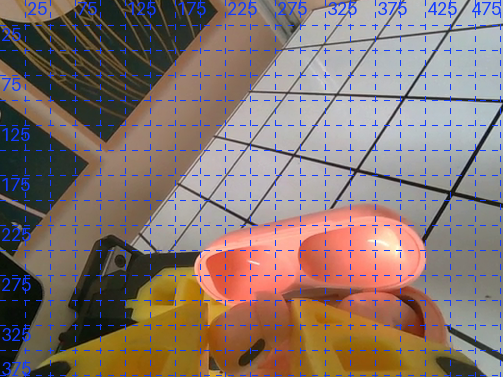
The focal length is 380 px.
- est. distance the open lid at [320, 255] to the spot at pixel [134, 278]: 7.7 cm
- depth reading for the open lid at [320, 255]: 9.6 cm
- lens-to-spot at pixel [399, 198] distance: 34.1 cm
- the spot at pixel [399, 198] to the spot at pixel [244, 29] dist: 50.4 cm
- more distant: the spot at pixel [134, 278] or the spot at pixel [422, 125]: the spot at pixel [422, 125]
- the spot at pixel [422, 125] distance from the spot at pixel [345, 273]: 32.5 cm
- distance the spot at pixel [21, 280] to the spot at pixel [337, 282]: 9.6 cm
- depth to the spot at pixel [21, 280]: 11.6 cm
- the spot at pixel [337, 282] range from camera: 9.6 cm
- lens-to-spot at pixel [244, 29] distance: 71.1 cm
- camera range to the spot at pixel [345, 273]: 9.5 cm
